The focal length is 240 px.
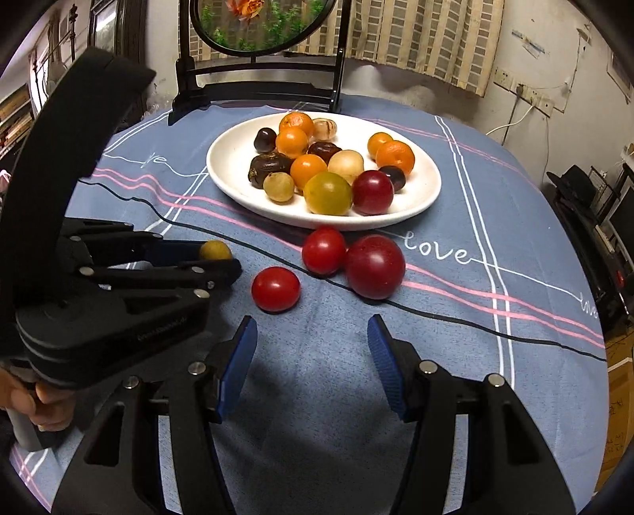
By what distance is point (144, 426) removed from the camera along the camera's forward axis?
47 millimetres

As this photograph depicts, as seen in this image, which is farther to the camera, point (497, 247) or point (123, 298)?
point (497, 247)

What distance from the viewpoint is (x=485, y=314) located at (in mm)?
151

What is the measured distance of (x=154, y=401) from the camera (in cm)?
5.9

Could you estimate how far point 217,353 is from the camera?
0.085 metres

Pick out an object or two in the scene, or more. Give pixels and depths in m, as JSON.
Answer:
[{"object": "dark red plum", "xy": [375, 266], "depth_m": 0.144}, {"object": "white plate", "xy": [229, 158], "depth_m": 0.251}, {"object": "red tomato", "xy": [275, 288], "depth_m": 0.144}, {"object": "small yellow fruit", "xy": [215, 250], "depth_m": 0.159}]

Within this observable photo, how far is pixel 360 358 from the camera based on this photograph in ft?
0.446

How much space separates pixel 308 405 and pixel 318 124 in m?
0.309

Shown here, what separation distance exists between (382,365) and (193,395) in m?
0.076

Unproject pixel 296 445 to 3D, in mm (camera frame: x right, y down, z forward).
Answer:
(-9, 99, 101)

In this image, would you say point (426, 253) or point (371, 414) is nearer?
point (371, 414)

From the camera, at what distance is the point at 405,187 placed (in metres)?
0.248

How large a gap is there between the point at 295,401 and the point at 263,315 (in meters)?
0.059

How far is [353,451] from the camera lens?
0.328 feet

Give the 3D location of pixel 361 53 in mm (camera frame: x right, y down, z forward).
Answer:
(194, -833, 713)

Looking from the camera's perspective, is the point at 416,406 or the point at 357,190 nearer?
the point at 416,406

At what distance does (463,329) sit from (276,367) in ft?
0.427

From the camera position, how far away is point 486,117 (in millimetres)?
720
